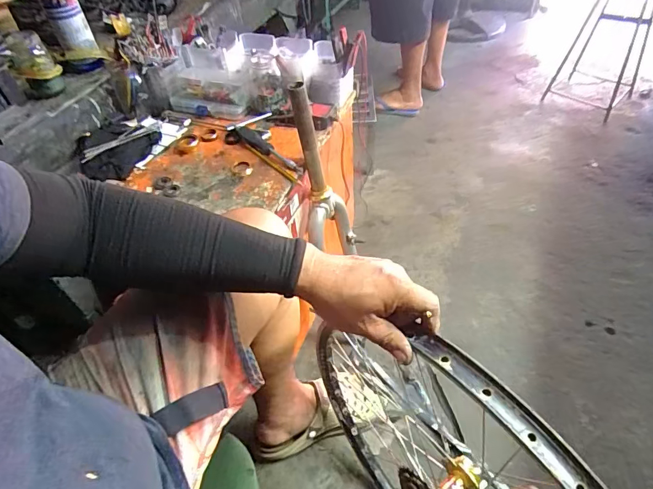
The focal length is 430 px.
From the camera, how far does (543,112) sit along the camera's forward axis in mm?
1676

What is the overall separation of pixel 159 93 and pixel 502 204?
40.58 inches

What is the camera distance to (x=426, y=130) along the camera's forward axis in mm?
1637

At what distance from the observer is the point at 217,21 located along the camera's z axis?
3.817 ft

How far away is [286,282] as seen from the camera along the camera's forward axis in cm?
44.4

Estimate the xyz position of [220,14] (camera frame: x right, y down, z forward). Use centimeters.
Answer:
(-28.7, -62.8, 116.0)

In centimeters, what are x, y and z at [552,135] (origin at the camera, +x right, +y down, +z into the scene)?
(84.5, -40.6, 159.2)

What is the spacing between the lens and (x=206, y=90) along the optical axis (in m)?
0.881

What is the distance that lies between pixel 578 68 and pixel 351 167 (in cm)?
136.8

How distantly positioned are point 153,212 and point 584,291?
1.101 m

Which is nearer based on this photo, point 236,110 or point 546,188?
point 236,110

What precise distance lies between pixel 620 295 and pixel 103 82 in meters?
1.319

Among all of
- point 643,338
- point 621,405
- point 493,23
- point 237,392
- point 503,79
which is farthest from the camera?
point 493,23

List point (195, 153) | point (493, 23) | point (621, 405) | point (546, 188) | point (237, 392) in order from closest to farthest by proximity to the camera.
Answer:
point (237, 392), point (195, 153), point (621, 405), point (546, 188), point (493, 23)

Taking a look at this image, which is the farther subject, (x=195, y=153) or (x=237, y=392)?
(x=195, y=153)

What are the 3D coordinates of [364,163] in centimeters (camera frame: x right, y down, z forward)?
(13.0, -27.3, 144.3)

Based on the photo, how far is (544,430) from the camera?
1.184ft

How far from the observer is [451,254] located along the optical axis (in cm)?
123.6

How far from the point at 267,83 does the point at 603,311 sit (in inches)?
38.27

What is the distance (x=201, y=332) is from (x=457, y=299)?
0.795m

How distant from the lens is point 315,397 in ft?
2.853

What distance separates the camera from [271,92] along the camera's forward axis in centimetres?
85.9

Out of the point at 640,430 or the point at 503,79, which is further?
the point at 503,79
